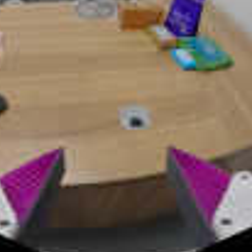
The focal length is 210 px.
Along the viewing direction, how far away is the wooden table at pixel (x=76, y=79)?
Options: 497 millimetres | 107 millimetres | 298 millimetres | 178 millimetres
497 millimetres
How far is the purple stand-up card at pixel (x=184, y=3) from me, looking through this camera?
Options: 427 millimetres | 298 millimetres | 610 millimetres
610 millimetres
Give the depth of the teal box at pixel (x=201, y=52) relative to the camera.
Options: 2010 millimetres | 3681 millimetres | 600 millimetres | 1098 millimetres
600 millimetres
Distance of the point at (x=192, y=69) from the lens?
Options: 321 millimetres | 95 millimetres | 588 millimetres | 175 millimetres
588 millimetres
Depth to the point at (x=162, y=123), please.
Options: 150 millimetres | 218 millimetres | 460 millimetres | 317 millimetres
460 millimetres
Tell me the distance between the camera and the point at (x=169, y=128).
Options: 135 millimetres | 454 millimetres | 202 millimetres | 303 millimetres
454 millimetres
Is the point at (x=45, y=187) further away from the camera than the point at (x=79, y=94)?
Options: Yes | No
No
